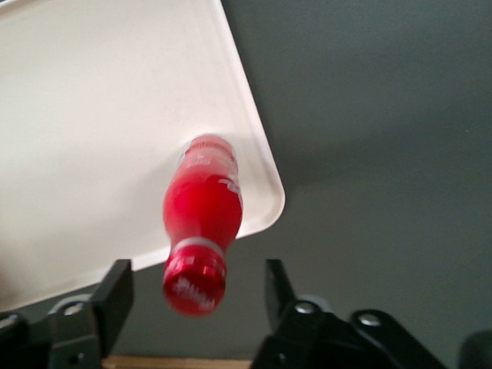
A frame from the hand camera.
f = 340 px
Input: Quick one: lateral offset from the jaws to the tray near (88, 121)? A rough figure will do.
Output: Left 0.11 metres
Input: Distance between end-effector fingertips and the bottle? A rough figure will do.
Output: About 0.03 metres
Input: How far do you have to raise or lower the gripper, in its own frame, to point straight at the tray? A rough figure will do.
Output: Up 0.07 metres
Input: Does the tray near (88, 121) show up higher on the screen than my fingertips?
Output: Yes
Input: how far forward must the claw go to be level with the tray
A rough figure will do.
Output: About 0.16 metres
